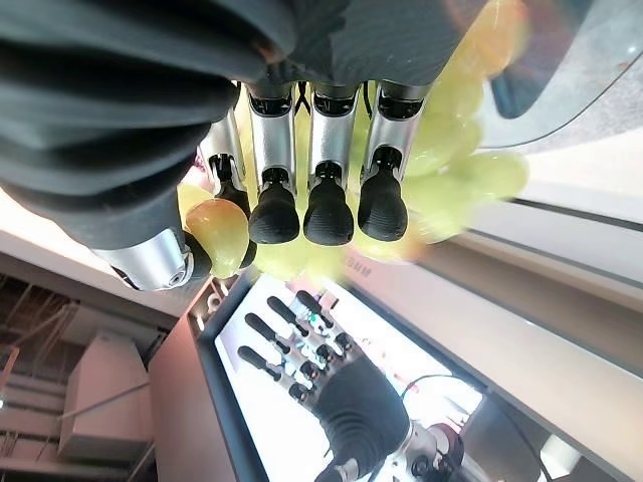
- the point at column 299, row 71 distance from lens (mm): 71
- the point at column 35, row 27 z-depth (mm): 37
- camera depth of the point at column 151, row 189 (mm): 64
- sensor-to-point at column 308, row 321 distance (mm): 308
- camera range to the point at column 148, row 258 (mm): 84
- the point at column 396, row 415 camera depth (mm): 253
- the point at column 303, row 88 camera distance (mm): 131
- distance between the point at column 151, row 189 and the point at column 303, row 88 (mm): 92
